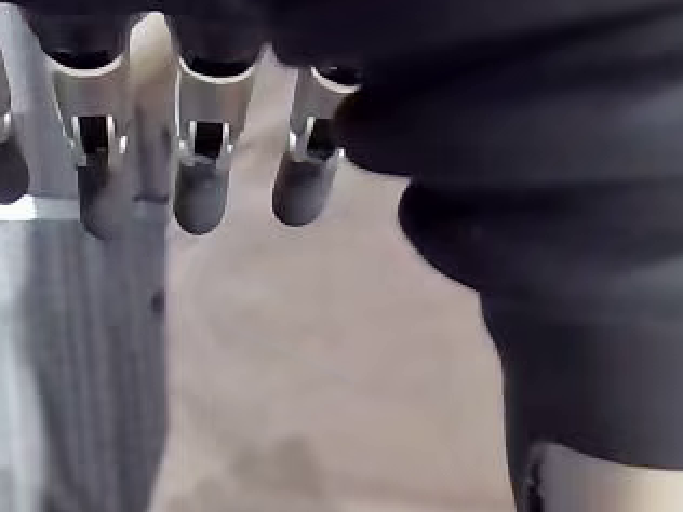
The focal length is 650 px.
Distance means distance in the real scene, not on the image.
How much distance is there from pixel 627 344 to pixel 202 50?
0.099 meters

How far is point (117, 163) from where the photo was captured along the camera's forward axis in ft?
0.572

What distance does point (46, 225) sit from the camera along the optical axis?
1.961 feet

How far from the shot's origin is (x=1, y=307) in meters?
0.565

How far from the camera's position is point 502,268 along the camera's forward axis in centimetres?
6.9

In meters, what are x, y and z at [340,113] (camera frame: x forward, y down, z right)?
(0.079, -0.016, 0.000)

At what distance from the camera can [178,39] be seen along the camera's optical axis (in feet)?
0.438

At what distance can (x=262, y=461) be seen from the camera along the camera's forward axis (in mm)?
445

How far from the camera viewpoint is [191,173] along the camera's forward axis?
0.178 metres

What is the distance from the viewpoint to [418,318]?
330 mm

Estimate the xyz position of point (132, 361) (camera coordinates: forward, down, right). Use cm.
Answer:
(61.7, 10.5, -20.7)

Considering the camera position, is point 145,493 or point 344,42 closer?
point 344,42

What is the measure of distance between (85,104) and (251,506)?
1.257ft

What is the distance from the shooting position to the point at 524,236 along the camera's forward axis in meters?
0.067

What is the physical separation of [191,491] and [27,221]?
11.75 inches

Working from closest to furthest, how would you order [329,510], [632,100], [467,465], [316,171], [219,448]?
1. [632,100]
2. [316,171]
3. [467,465]
4. [329,510]
5. [219,448]

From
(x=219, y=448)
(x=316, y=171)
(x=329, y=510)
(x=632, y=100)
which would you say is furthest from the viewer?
(x=219, y=448)

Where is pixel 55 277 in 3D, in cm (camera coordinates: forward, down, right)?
(59.3, 2.0, -27.5)

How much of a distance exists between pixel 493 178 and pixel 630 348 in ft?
0.070

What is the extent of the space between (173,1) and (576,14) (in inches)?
2.20

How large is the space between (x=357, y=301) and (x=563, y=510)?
287 millimetres

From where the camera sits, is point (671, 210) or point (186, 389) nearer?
point (671, 210)
